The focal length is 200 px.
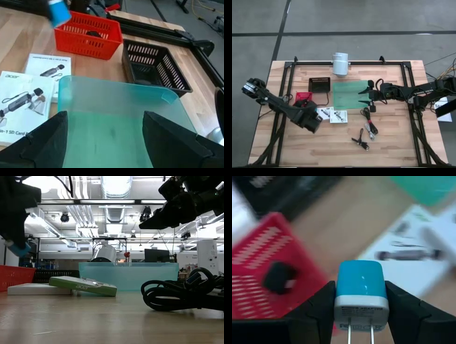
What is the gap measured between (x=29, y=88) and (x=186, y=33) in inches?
22.22

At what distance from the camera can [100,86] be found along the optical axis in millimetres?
296

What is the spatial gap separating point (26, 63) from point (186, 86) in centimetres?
29.6

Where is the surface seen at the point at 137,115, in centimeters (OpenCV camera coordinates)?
(4.2, 5.5, 34.1)

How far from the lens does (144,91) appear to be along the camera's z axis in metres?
0.312

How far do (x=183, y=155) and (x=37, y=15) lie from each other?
56.3 cm

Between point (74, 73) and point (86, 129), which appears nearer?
point (86, 129)

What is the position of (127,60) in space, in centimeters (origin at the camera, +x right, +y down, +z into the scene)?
(3.0, -4.8, 40.8)

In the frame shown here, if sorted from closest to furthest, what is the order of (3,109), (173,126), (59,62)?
(173,126) < (3,109) < (59,62)

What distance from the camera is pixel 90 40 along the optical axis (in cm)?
41.5

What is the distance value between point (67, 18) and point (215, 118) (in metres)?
0.345

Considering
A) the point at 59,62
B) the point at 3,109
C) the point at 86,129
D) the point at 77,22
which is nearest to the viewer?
the point at 3,109

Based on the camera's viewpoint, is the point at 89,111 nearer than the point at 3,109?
No

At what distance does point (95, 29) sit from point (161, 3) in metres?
4.022

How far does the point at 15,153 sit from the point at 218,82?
0.540 m

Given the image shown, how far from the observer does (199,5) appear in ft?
14.702

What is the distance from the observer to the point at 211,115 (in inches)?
16.40

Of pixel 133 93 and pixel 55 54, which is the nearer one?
pixel 133 93

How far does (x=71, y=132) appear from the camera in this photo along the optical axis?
284mm

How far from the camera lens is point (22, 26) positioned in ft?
1.542

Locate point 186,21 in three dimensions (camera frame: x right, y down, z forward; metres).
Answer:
(1.329, -1.120, 3.697)

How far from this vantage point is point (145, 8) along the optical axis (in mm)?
3479

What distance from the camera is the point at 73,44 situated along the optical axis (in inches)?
16.63
